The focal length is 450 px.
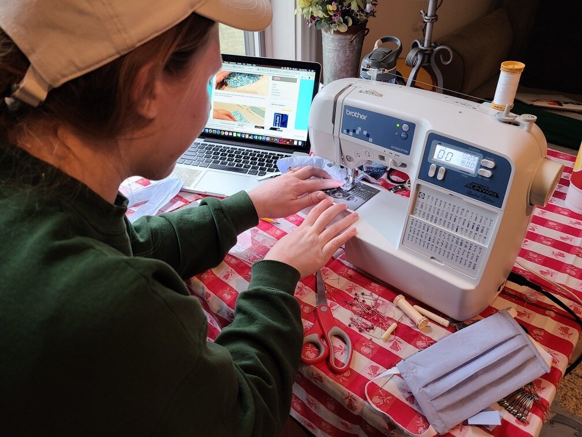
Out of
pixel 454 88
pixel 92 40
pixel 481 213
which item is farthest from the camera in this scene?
pixel 454 88

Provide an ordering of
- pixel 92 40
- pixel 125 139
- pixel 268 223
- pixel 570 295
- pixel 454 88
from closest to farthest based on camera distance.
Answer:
pixel 92 40 < pixel 125 139 < pixel 570 295 < pixel 268 223 < pixel 454 88

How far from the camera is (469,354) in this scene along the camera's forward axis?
0.75 meters

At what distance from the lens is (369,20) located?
2029mm

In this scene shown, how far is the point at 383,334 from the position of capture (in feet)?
2.70

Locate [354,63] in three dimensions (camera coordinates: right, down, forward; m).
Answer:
(0.21, -0.52, 1.51)

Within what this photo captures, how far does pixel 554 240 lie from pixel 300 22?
1.15m

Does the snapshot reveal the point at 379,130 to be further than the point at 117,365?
Yes

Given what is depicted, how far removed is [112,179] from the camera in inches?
24.5

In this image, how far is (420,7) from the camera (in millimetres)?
2303

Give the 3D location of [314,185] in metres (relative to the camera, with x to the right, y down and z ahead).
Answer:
(0.06, -0.08, 1.06)

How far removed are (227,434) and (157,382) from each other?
0.14 m

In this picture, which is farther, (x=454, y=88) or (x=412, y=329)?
(x=454, y=88)

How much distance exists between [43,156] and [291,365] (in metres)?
0.46

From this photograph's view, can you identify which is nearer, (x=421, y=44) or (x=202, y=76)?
(x=202, y=76)

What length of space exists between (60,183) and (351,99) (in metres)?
0.57

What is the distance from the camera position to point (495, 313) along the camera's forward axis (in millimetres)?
833

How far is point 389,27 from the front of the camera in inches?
85.7

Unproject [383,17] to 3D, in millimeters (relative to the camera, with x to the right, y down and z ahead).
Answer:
(429, -935, 2094)

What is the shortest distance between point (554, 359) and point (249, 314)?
540mm

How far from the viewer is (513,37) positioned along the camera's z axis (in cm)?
292

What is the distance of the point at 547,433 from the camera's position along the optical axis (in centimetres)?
139

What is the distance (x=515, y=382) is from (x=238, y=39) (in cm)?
161
